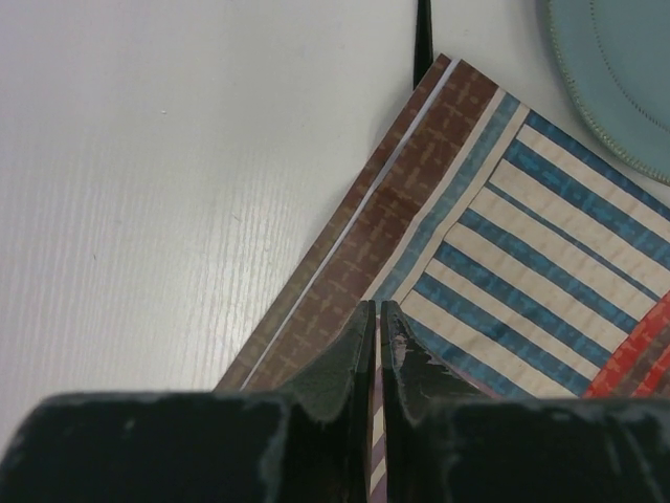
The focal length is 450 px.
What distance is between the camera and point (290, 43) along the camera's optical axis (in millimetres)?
237

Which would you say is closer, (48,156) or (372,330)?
(372,330)

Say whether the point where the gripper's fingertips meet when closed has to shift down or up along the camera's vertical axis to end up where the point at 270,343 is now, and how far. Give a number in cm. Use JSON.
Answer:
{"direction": "down", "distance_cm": 3.2}

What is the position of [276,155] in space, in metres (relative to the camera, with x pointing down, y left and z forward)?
(-0.051, 0.030, 0.245)

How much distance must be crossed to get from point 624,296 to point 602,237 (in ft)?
0.127

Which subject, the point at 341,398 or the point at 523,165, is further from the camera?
the point at 523,165

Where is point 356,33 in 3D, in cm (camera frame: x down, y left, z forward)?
(-11.4, -1.2, 23.6)

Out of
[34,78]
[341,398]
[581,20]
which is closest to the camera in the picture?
[341,398]

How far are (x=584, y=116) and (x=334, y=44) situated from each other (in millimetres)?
136

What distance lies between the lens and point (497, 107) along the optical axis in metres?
0.236

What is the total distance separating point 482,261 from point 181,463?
0.235 meters

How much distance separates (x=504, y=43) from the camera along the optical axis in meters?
0.235

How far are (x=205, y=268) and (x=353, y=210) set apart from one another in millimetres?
86

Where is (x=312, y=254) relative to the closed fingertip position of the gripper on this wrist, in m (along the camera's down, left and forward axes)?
(-0.018, 0.026, 0.102)

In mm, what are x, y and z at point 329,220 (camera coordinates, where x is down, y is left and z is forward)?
(-17, 3, 248)

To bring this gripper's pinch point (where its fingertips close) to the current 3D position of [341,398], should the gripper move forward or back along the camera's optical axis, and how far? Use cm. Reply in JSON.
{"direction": "back", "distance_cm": 7.5}

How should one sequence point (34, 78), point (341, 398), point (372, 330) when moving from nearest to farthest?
1. point (341, 398)
2. point (372, 330)
3. point (34, 78)

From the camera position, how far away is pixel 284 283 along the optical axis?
254 mm

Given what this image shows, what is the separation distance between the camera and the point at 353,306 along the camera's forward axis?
25.2 centimetres

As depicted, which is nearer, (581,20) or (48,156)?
(581,20)

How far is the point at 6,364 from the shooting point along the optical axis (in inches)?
10.33

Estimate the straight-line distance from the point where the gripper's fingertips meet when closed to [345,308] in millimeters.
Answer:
105

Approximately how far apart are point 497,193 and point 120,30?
211 millimetres

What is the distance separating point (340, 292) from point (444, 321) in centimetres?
6.1

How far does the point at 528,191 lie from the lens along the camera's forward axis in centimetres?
23.9

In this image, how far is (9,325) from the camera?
0.260m

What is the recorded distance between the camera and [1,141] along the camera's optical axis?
0.809ft
